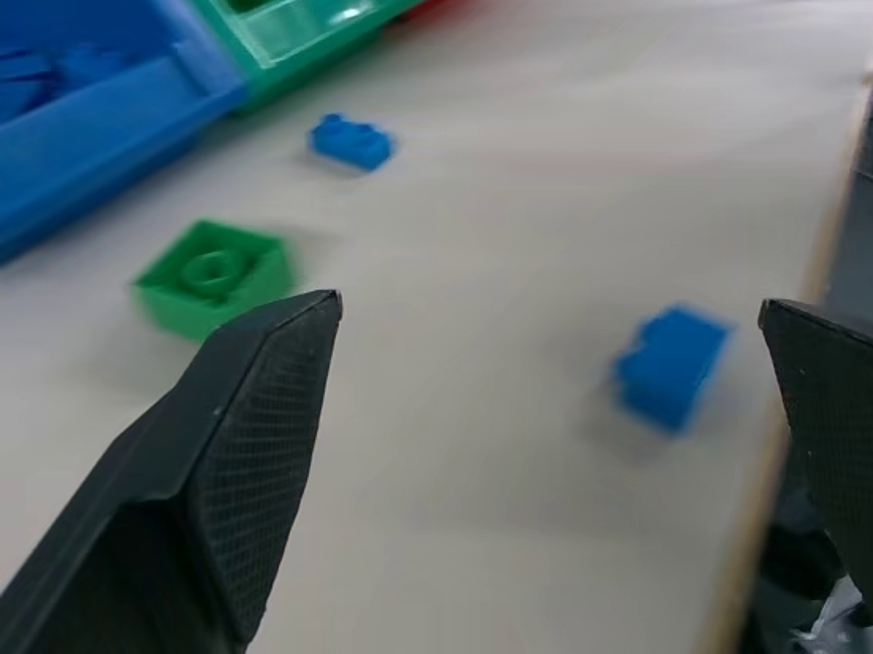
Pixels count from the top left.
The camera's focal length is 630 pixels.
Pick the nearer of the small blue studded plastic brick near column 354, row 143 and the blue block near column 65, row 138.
Of the small blue studded plastic brick near column 354, row 143 and the blue block near column 65, row 138, the shallower in depth is the blue block.
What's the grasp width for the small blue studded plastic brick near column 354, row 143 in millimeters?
For the small blue studded plastic brick near column 354, row 143, the width is 16 millimetres.
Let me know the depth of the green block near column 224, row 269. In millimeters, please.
Relative to the camera, the green block near column 224, row 269 sits at a depth of 180 millimetres.
